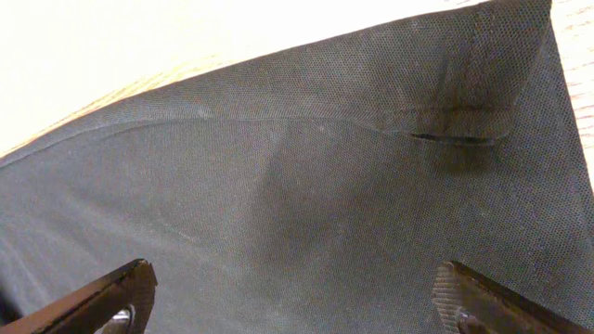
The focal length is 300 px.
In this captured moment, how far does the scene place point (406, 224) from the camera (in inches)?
5.43

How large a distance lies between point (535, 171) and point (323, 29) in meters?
0.10

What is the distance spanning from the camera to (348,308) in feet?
0.52

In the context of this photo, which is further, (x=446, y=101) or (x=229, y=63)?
(x=229, y=63)

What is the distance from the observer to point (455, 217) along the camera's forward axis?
0.425ft

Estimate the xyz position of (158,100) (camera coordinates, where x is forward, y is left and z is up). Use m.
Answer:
(0.173, 0.078, 0.038)

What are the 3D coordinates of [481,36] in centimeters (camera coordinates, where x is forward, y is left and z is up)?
(11.1, -7.0, 4.8)

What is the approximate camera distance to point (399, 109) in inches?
5.01

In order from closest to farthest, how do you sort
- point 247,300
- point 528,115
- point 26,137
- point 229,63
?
1. point 528,115
2. point 229,63
3. point 247,300
4. point 26,137

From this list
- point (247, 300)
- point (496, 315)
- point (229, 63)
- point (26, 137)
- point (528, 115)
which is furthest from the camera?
point (26, 137)

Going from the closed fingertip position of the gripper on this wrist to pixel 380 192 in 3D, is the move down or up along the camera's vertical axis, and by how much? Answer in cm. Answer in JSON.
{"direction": "up", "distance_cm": 2.3}

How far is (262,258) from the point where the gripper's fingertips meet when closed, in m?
0.08

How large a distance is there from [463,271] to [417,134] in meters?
0.06

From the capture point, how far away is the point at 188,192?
0.18 m

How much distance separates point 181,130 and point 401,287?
0.469ft

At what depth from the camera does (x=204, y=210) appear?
17.8 cm

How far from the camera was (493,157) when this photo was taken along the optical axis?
0.393ft

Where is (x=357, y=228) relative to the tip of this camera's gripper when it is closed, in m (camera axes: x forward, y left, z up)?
(0.052, -0.031, 0.004)

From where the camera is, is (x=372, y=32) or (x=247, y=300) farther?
(x=247, y=300)

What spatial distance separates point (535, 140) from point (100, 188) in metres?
0.25

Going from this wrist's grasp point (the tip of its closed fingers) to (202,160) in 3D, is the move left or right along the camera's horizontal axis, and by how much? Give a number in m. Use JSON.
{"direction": "left", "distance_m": 0.052}

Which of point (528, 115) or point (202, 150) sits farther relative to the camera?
point (202, 150)

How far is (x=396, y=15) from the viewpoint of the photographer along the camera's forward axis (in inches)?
4.81

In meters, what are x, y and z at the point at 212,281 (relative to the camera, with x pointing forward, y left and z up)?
(0.188, 0.051, -0.073)

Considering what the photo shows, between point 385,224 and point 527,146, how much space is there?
6.4 centimetres

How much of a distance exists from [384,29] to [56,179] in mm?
245

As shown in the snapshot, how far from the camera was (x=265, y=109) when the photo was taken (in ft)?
0.49
